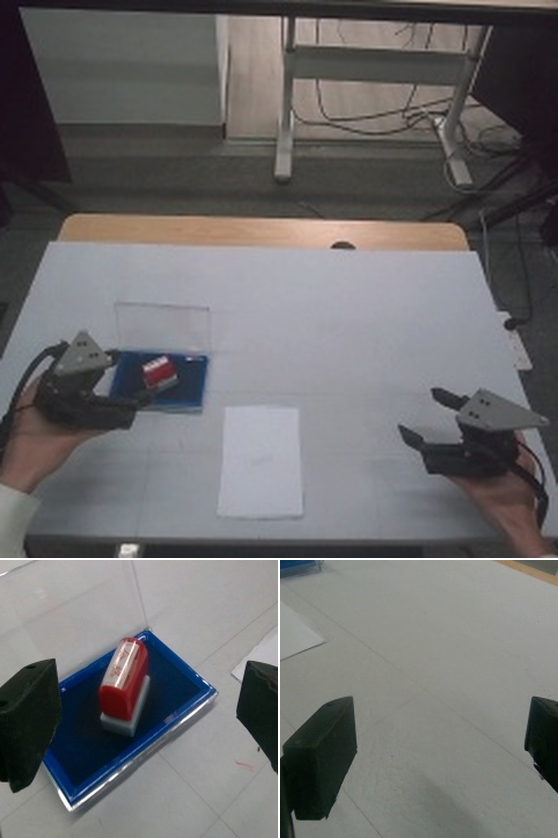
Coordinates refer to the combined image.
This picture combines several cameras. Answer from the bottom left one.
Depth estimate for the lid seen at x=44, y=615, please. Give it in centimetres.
20.6 cm

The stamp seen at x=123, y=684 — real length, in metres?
0.065 m

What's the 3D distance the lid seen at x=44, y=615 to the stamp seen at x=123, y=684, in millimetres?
107 mm

